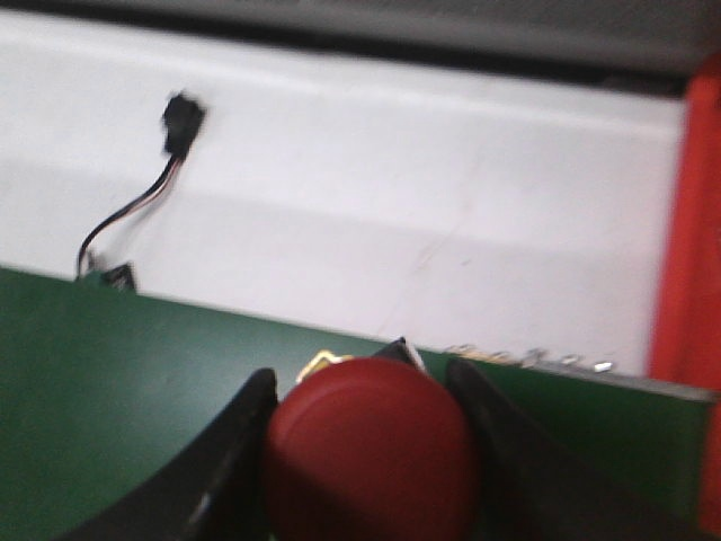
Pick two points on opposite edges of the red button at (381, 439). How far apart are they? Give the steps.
Actual span ≈ 3.2 cm
Endpoints: (265, 439), (471, 439)
Apparent span = 471 - 265 = 206 px
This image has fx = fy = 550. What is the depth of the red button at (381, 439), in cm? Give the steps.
Distance from the camera = focal length × actual span / apparent span = 550 × 3.2 / 206 = 8.5 cm
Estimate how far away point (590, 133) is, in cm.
32.7
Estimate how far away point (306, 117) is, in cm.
35.5
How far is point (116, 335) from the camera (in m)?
0.261
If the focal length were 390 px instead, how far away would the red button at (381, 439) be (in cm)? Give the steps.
Distance from the camera = focal length × actual span / apparent span = 390 × 3.2 / 206 = 6.1 cm
